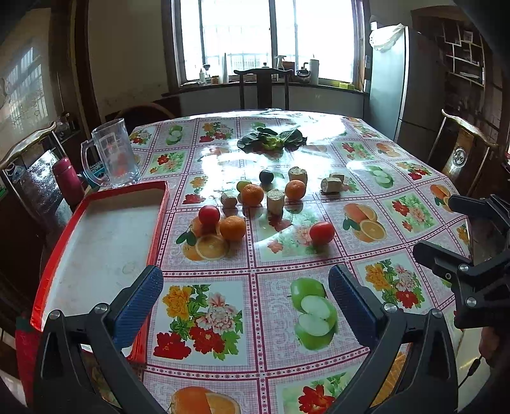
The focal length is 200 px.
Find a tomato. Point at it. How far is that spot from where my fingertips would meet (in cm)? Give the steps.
Where the fingertips would meet: at (244, 260), depth ~ 13.1 cm
Tomato: at (322, 232), depth ~ 23.9 cm
Ahead = object depth - fingertip depth = 23.9 - 13.1 = 10.8 cm
Right of the fingertips ~ 9.9 cm
Down from the fingertips ~ -0.4 cm
Total distance = sqrt(ahead**2 + right**2 + down**2) = sqrt(10.8**2 + 9.9**2 + (-0.4)**2) = 14.7 cm
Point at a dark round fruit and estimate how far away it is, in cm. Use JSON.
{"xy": [266, 176], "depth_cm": 35.7}
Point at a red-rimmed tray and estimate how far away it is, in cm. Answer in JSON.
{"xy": [105, 242], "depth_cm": 26.2}
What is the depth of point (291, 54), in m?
1.337
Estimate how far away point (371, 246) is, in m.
0.240
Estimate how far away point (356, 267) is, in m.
0.217
